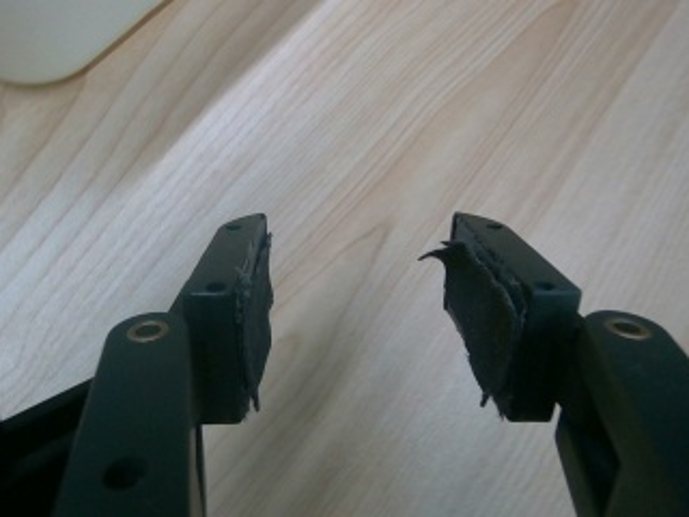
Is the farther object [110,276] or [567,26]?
[567,26]

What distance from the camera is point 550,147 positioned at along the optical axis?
18.0 cm

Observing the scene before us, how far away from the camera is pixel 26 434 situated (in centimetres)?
6.4

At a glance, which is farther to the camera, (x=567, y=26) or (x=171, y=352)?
(x=567, y=26)

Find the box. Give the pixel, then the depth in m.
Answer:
(33,42), 0.137 m

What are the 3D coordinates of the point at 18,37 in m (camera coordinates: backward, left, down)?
(-0.133, 0.096, -0.065)

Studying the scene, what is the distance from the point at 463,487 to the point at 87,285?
0.128m

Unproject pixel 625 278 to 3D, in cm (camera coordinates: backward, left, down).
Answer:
(-16.8, -9.9, 0.7)

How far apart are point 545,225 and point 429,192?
44mm

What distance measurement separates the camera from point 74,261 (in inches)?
5.56

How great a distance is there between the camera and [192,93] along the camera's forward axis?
0.542 ft

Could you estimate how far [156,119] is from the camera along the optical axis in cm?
16.0

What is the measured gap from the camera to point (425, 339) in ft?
0.492

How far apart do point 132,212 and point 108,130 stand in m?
0.032

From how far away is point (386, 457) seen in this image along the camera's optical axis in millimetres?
137

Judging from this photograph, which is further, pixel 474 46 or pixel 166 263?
pixel 474 46

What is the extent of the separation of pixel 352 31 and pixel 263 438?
0.153 m

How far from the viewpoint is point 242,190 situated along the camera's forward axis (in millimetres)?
157
